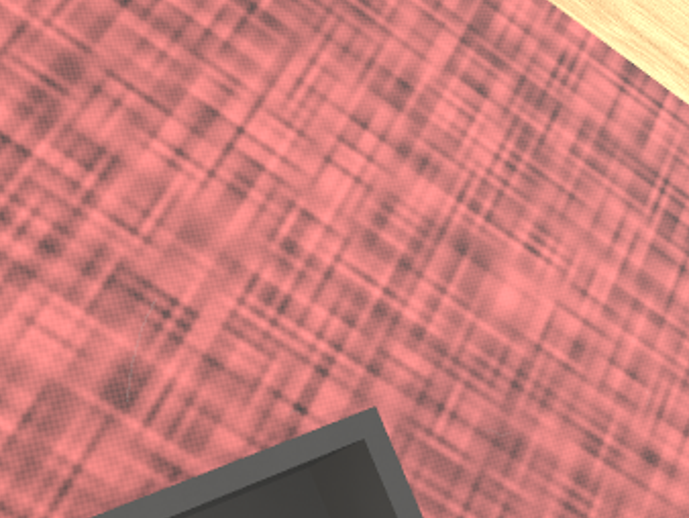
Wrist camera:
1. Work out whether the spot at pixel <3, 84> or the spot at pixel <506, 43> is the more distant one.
the spot at pixel <506, 43>
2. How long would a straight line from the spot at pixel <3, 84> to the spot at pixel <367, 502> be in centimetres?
14.0 cm
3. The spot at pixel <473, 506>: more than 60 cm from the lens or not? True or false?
false
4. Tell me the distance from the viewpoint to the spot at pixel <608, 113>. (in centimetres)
35.8 cm
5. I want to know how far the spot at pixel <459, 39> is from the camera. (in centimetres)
34.6 cm
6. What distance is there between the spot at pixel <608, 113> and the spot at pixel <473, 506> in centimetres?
13.9 cm
